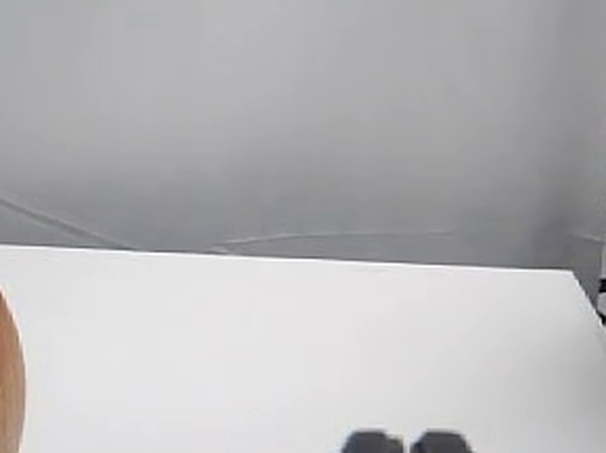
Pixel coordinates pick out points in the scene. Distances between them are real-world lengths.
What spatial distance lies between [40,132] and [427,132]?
0.949ft

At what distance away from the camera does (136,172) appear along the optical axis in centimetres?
80.7

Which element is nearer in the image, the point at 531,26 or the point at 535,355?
the point at 535,355

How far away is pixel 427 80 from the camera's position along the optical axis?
774 mm

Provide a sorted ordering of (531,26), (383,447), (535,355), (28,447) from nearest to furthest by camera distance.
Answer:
(383,447) < (28,447) < (535,355) < (531,26)

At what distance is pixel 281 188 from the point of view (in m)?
0.812

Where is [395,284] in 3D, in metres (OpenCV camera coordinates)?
(0.062, 0.039, 0.687)

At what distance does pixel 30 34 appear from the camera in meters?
0.767

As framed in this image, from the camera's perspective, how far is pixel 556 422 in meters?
0.530

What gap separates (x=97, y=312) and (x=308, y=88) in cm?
25.5

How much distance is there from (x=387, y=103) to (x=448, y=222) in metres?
0.107

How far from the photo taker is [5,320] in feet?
1.350

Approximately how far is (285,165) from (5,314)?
413 mm

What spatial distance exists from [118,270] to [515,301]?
0.261 metres

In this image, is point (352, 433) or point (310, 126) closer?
point (352, 433)

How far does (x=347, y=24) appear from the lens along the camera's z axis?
764 millimetres

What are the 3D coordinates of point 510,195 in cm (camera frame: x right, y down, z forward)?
(16.3, -2.5, 79.7)

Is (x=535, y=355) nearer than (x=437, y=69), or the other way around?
(x=535, y=355)

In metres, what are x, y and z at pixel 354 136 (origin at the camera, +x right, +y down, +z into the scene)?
(0.040, -0.069, 0.795)

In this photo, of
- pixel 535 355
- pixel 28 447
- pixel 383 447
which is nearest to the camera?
pixel 383 447

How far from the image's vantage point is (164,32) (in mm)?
769

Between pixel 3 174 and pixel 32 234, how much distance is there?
0.051 m

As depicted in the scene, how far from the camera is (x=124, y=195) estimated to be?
32.03 inches
